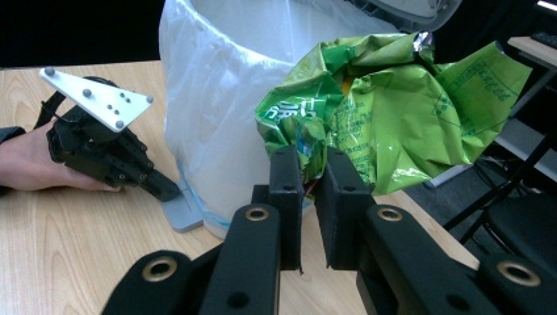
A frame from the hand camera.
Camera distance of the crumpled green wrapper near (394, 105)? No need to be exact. Looks like 13 centimetres.
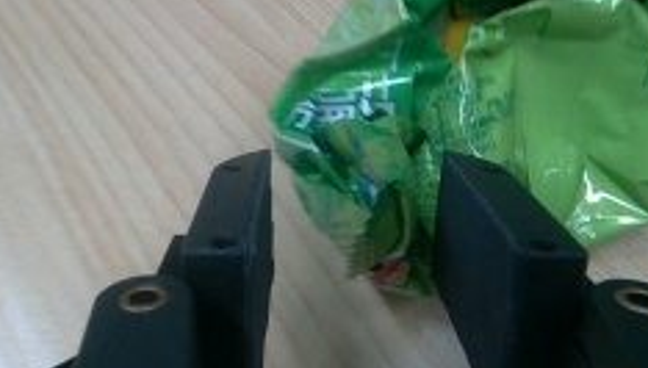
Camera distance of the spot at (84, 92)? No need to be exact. Looks like 17 centimetres.
